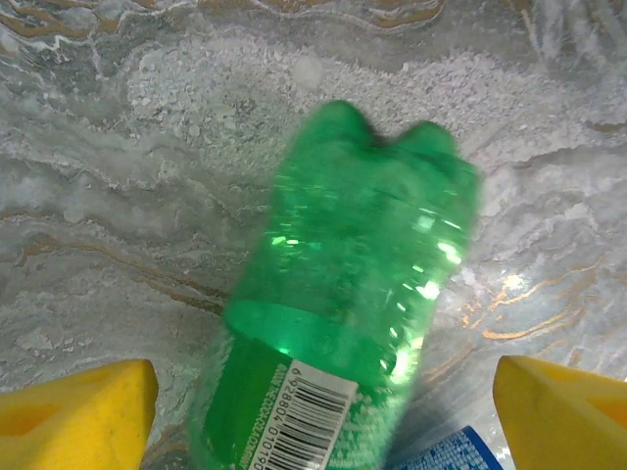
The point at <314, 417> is 6.2 centimeters above the table.
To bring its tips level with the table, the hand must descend 5.8 centimeters.
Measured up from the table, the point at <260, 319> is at 5.7 centimeters.
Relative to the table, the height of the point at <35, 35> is 0.0 centimeters.
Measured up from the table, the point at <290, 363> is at 6.1 centimeters.
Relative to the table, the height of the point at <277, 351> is 6.0 centimeters.
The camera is 14.6 centimeters above the table.
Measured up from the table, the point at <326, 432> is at 6.1 centimeters.
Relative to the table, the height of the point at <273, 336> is 5.9 centimeters.
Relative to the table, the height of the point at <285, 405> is 6.2 centimeters.
